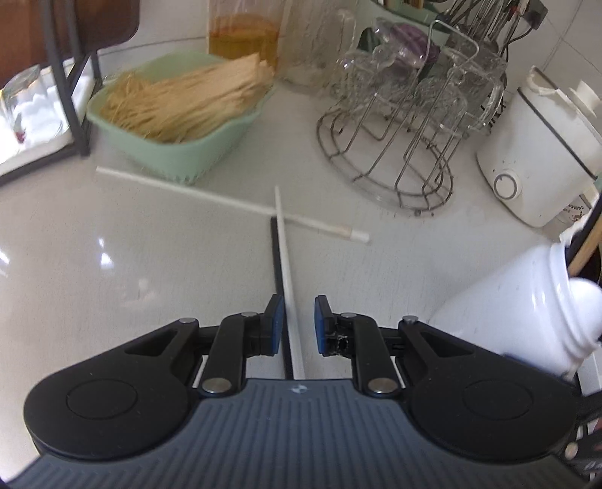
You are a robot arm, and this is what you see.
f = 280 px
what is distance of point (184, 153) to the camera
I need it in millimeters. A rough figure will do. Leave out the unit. 165
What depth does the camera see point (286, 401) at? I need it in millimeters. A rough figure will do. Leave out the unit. 55
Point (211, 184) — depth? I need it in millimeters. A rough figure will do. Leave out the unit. 228
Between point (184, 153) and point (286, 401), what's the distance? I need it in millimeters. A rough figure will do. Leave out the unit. 160
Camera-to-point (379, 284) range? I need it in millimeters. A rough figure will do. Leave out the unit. 212
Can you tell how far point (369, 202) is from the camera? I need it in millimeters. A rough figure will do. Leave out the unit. 255
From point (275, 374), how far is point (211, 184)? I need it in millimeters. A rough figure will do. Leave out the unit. 158
